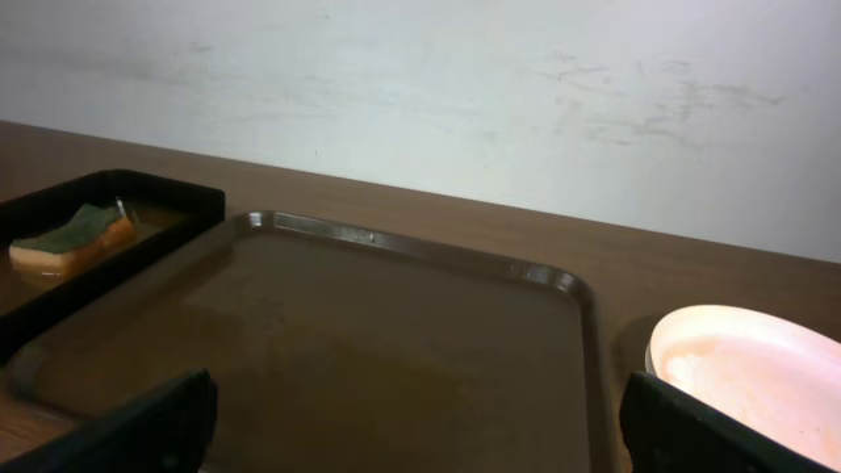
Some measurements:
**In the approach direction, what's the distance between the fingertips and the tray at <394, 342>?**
21.4 centimetres along the approach axis.

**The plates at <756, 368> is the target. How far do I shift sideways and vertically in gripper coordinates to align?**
You'd move 27.3 centimetres right and 16.9 centimetres down.

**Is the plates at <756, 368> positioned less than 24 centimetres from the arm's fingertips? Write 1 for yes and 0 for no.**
0

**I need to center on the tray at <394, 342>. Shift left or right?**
left

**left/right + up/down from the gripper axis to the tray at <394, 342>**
The gripper should go 2.0 centimetres left and 15.8 centimetres down.

